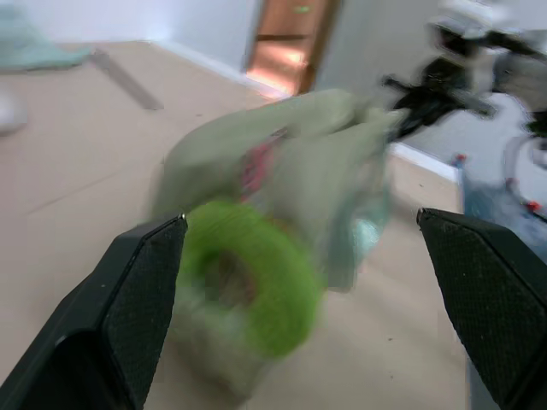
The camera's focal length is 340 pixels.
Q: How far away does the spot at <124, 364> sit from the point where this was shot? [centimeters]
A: It's roughly 6.2 cm from the lens.
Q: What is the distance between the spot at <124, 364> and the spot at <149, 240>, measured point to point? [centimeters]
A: 2.6 cm or so.
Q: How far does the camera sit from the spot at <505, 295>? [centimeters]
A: Roughly 6.6 cm.
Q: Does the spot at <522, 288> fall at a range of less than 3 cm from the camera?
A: No.
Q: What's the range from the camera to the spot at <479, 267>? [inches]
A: The camera is 2.9 in from the spot at <479, 267>.
